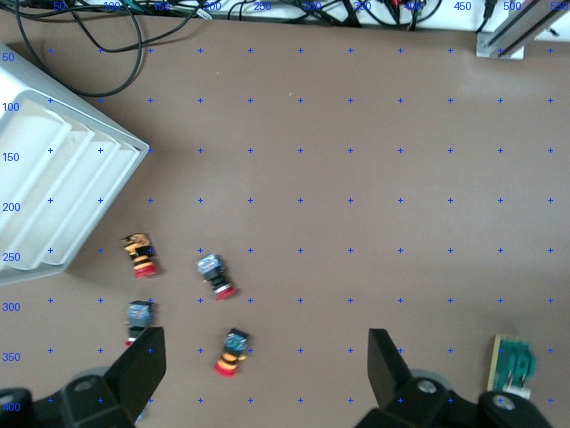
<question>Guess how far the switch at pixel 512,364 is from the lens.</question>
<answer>55.5 centimeters</answer>
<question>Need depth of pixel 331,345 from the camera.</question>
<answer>61.4 centimeters</answer>
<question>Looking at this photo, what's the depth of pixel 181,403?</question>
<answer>62.6 centimeters</answer>
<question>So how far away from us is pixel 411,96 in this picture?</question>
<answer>61.0 centimeters</answer>
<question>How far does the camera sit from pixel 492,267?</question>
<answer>60.3 centimeters</answer>
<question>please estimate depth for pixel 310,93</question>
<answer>61.8 centimeters</answer>
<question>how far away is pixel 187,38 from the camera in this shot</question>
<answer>62.8 centimeters</answer>
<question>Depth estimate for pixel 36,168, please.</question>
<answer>41.9 centimeters</answer>
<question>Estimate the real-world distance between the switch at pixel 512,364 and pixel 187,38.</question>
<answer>79.1 centimeters</answer>
